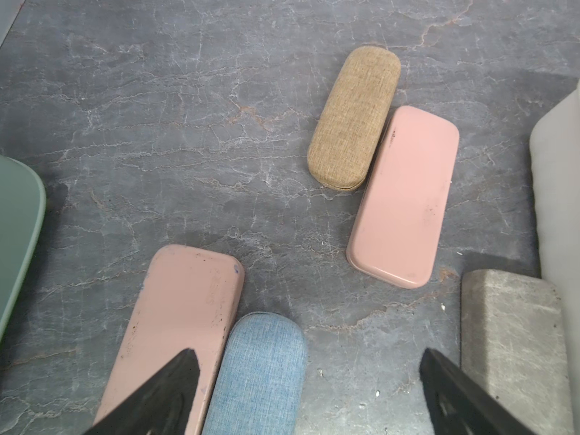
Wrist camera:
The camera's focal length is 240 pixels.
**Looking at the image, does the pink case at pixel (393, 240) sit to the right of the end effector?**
Yes.

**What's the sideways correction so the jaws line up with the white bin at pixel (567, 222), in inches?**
Right: 8.7 in.

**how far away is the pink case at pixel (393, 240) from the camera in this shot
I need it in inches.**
8.1 in.

